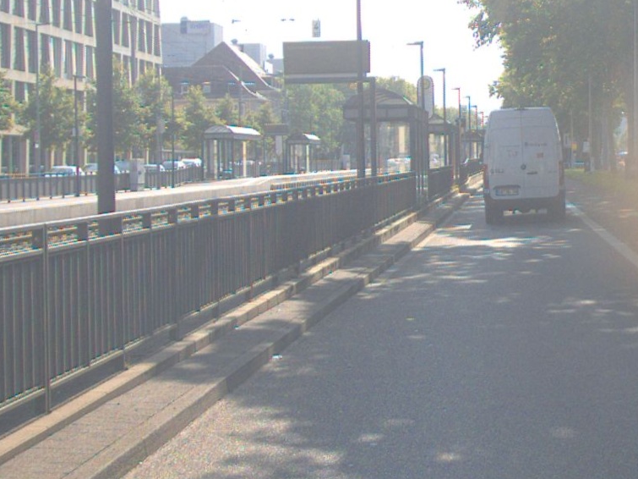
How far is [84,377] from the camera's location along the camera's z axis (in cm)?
838

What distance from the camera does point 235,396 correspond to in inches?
353

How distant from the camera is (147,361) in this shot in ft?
30.8

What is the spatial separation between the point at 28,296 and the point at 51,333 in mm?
380

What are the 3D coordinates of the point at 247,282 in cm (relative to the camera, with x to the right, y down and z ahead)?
(-65, 38, 1298)

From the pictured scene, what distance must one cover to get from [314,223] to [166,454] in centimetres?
1021

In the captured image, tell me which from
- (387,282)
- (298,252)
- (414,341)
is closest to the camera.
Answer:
(414,341)

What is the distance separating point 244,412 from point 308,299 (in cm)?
602

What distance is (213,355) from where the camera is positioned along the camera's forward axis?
1021 cm

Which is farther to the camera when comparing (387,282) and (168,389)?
(387,282)

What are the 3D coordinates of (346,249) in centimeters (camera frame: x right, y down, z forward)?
(41, 14, 2023)

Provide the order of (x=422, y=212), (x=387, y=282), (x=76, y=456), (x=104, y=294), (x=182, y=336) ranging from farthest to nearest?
(x=422, y=212) > (x=387, y=282) > (x=182, y=336) > (x=104, y=294) > (x=76, y=456)

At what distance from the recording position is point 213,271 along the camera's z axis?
37.9ft

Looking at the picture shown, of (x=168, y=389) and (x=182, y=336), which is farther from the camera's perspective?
(x=182, y=336)

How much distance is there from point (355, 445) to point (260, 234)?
20.9ft

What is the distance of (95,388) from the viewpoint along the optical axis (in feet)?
27.2

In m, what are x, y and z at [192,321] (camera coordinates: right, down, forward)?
(-0.97, 0.60, 11.03)

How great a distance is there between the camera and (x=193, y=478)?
6685 mm

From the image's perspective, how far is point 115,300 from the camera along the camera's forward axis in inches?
346

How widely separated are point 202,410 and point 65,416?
102 cm

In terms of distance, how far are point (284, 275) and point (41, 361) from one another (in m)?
8.11

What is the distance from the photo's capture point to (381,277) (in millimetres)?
18544

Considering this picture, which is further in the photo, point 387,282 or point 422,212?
point 422,212
